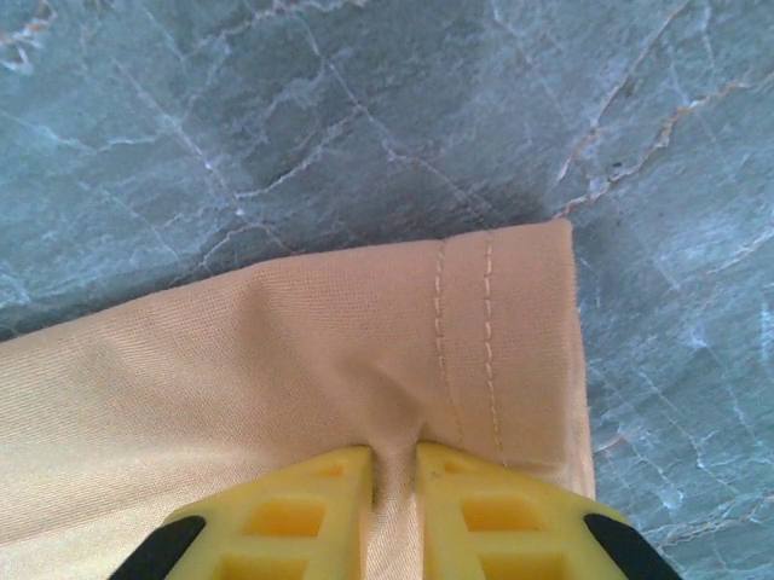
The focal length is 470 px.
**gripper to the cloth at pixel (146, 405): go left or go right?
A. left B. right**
A

